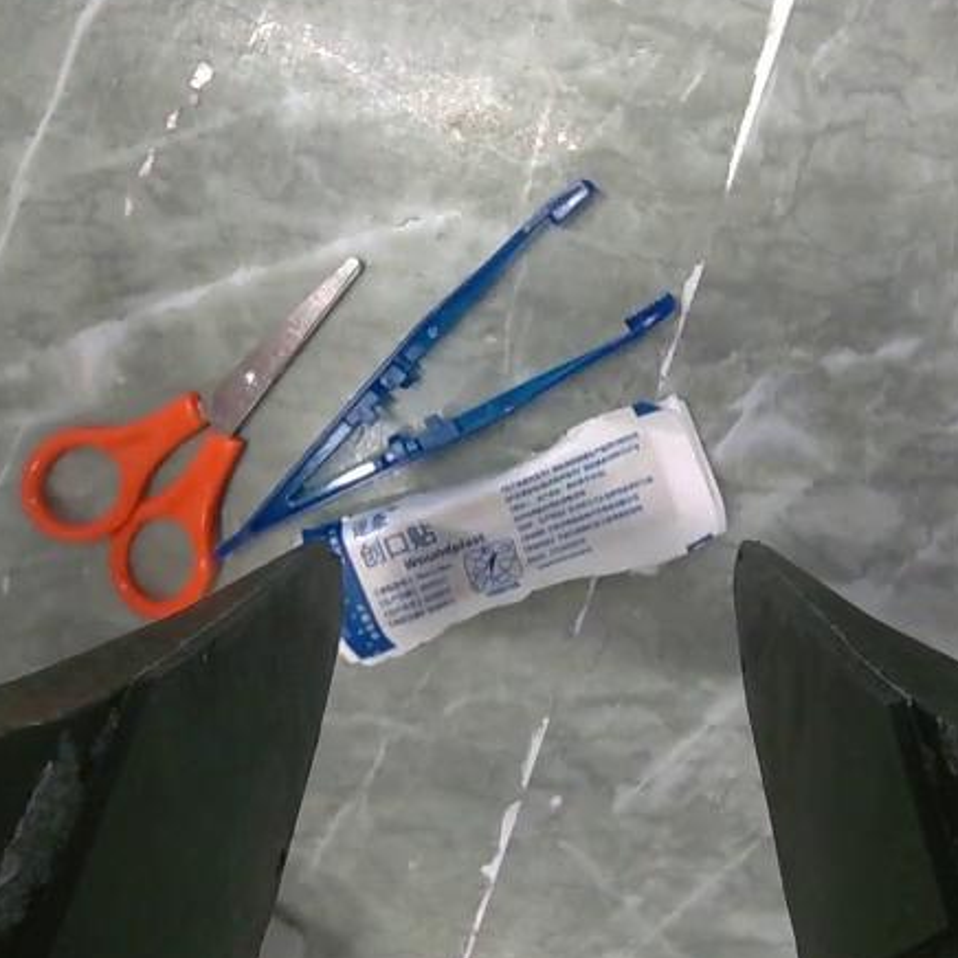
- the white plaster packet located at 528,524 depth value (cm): 17.6
